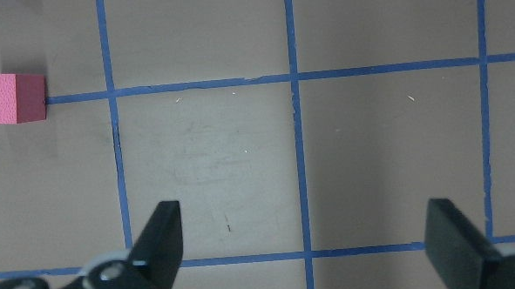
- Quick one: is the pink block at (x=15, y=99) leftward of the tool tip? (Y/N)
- Y
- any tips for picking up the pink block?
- move left until the whole block is in view, then grip it gently by two opposite sides.
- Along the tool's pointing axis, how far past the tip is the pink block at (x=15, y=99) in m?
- 0.312m
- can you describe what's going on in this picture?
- it's a view of a grey surface with blue lines forming a grid. a pink block sits at the left edge, and dark gripper fingers poke in from the bottom. there's also a pale rounded thing partly hidden near the left finger.
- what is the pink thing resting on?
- it's sitting on a grey surface marked with blue lines.
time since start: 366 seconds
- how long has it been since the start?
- 366 seconds
